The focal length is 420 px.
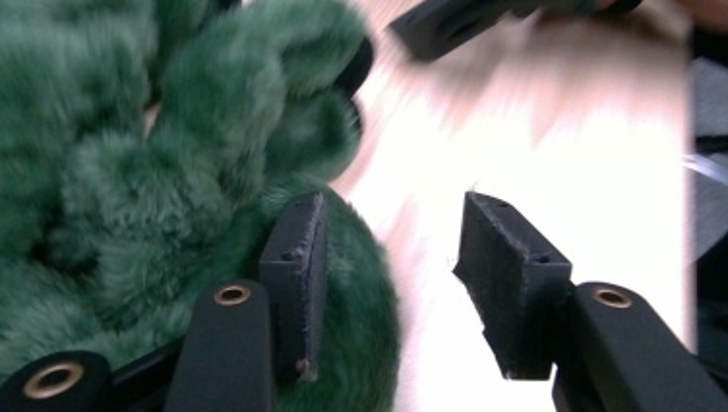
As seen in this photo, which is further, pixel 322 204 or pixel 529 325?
pixel 322 204

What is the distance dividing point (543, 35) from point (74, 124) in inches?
8.30

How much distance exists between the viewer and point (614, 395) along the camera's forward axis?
0.175 ft

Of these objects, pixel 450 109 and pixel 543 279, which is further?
pixel 450 109

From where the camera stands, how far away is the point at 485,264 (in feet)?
0.30

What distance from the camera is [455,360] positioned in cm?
12.6

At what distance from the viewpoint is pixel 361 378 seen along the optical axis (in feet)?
0.29

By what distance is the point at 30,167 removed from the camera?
0.296ft

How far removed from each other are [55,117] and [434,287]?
0.11m

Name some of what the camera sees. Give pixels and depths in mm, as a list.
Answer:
- plush (93, 163): 95 mm

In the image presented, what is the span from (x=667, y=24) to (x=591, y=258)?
178 mm

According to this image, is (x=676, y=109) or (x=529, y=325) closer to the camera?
(x=529, y=325)

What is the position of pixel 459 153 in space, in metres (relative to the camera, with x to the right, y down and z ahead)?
(0.038, -0.021, 0.167)

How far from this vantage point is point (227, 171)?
10.8cm

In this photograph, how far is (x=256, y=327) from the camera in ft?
0.20

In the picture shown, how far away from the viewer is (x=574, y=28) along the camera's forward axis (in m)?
0.22

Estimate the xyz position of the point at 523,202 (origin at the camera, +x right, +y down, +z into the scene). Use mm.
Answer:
(61, -1, 160)

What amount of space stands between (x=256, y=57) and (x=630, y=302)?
0.305 ft
